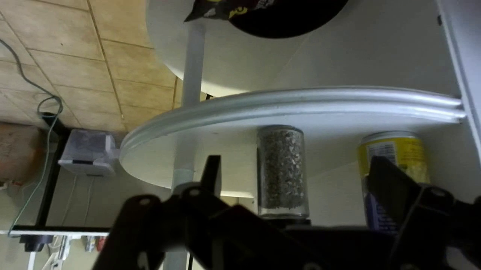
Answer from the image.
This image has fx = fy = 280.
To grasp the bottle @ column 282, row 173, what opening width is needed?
41 millimeters
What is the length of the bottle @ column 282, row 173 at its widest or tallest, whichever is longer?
81 millimeters
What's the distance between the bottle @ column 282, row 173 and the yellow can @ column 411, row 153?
117 millimeters
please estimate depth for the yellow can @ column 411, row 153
242 millimeters
